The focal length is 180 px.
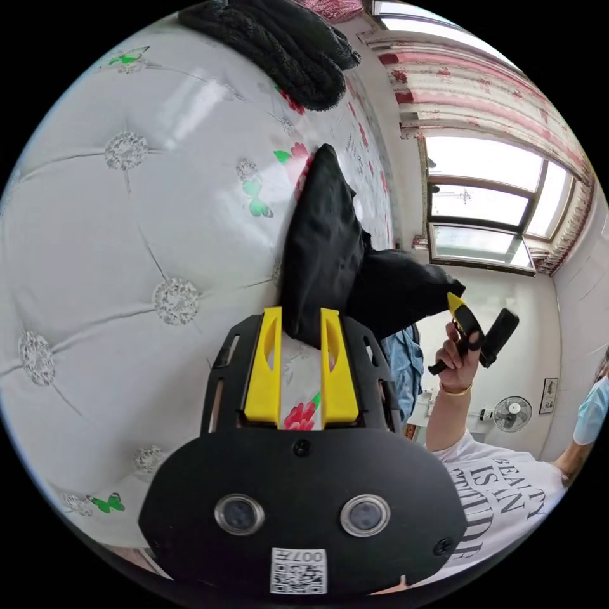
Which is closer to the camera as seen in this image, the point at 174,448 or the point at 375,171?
the point at 174,448

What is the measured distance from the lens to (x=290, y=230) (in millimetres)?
276

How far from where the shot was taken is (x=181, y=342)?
148 millimetres

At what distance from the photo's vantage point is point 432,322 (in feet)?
7.76

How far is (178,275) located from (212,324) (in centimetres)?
6.4

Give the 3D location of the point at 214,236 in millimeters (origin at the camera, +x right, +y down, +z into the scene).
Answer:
(-99, -80, 168)

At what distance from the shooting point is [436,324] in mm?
2328

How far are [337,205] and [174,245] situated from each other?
36.2cm

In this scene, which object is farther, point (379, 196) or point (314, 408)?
point (379, 196)

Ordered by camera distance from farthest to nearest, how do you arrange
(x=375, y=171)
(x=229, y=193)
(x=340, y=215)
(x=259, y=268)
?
(x=375, y=171) → (x=340, y=215) → (x=259, y=268) → (x=229, y=193)

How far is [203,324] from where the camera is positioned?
16.8cm

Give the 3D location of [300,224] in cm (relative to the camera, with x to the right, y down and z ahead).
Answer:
(-1.0, -14.3, 27.7)

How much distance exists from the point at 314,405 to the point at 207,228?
16.33 inches

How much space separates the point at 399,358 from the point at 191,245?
1.36m

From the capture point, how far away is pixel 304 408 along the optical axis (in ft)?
1.18

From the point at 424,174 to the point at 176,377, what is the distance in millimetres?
2747

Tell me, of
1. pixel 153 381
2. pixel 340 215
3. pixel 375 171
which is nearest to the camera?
pixel 153 381

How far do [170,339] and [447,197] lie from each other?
11.340 ft

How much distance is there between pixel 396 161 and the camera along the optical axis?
151.3 cm

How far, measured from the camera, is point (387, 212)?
1.62m

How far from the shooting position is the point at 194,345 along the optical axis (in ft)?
0.52

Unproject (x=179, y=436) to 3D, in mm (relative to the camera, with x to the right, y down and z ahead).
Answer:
(-139, 136, 135)

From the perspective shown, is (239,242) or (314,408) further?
(314,408)
